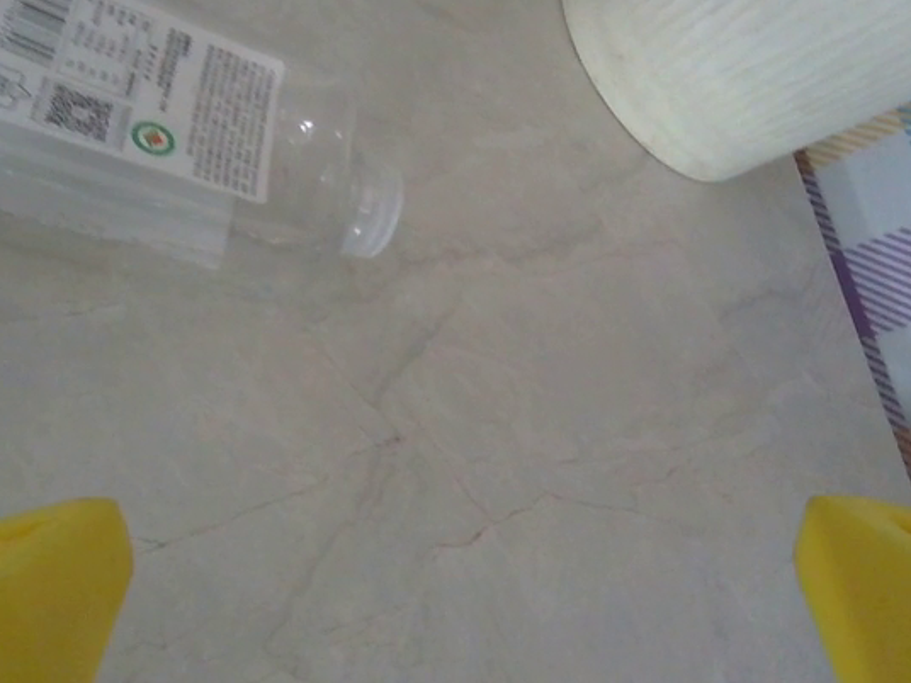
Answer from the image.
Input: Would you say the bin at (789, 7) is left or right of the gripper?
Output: right
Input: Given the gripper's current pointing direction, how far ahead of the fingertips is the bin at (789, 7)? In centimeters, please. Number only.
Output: 32.9
